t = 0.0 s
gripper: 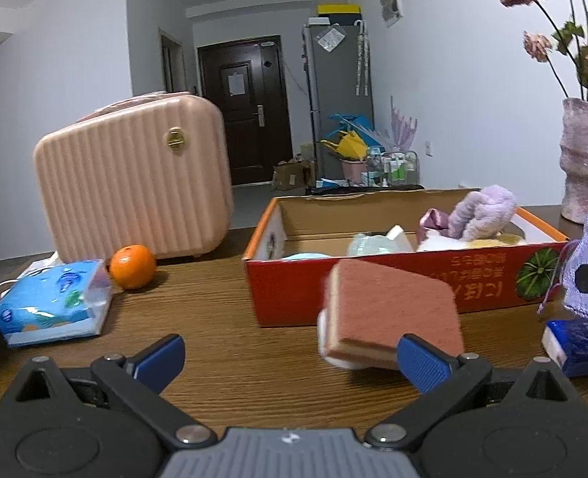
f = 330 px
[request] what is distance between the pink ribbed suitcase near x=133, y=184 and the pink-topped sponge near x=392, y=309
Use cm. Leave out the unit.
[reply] 37.5
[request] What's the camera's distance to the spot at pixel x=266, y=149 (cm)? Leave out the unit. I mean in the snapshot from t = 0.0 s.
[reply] 460.5
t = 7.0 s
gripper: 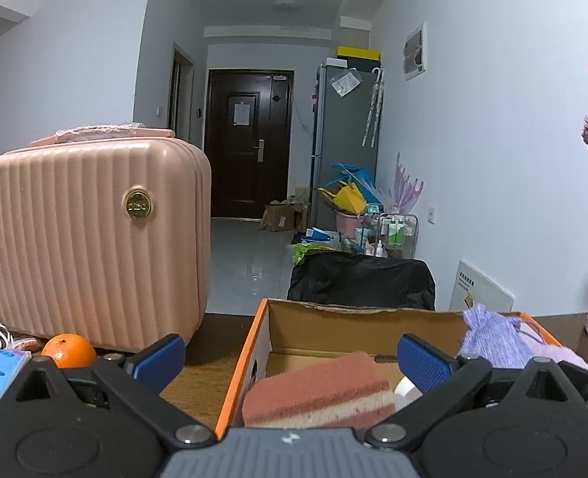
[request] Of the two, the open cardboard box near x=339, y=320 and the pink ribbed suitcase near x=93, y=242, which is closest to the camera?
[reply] pink ribbed suitcase
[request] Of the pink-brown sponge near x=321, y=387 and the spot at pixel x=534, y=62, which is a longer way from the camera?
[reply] spot at pixel x=534, y=62
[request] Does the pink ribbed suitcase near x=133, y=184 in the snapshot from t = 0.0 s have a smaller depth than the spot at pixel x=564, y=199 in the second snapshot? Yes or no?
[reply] yes
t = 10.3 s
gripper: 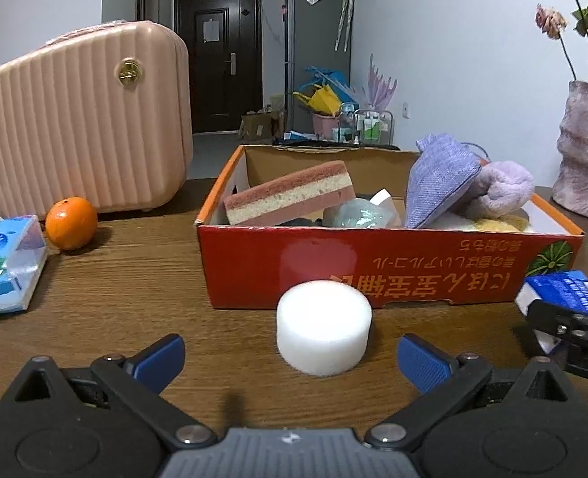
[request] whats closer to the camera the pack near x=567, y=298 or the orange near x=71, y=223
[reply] pack
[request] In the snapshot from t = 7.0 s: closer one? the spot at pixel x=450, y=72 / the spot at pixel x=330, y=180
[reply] spot at pixel x=450, y=72
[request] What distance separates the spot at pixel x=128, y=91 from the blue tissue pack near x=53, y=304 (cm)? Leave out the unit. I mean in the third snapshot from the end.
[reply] 254.7
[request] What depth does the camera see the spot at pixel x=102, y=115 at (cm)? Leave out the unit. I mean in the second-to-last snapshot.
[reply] 216.5
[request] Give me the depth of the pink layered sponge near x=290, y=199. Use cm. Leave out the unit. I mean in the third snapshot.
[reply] 24.9
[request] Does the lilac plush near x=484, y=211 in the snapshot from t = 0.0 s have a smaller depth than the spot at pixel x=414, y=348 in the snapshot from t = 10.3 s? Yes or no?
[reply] no
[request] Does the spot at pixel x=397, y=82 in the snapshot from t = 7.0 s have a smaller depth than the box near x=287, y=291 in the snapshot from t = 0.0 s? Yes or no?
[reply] no
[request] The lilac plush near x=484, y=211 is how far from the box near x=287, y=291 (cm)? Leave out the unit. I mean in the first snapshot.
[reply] 20.7
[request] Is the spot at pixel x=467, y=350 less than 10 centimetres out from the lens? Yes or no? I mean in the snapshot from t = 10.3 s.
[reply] no
